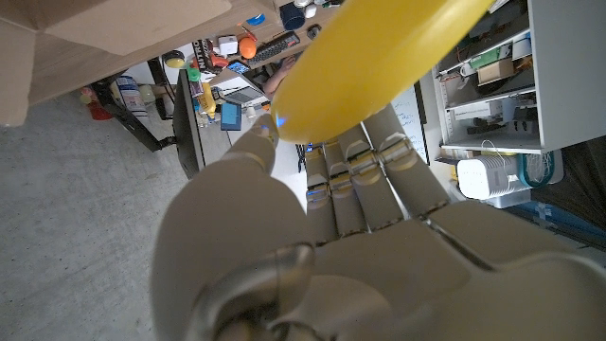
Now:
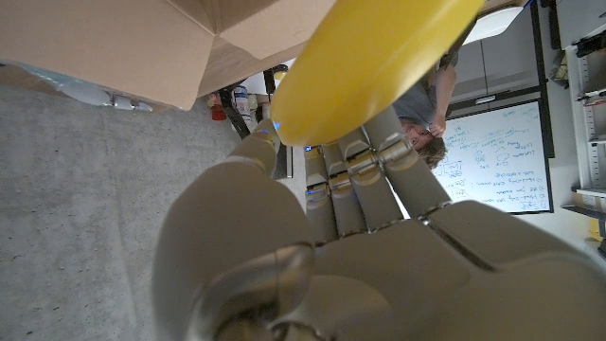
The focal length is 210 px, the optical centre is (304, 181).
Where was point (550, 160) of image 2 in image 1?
[424, 125]
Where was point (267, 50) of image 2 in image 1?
[127, 46]
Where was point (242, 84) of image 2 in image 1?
[126, 75]
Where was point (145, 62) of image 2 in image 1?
out of view
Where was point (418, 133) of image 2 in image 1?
hidden
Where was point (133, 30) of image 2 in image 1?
out of view
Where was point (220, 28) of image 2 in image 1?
[43, 24]
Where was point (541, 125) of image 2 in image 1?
[416, 98]
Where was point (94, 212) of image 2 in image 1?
out of view
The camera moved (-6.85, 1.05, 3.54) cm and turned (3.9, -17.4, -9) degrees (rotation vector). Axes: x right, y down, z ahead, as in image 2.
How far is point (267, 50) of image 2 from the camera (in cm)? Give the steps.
Match in image 1: (127, 46)
Lens distortion: small, but non-square pixels can throw off triangulation
Estimated depth ≈ 36.1 cm
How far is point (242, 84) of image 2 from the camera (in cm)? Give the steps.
Match in image 1: (126, 75)
Lens distortion: small, but non-square pixels can throw off triangulation
Estimated depth ≈ 110.1 cm
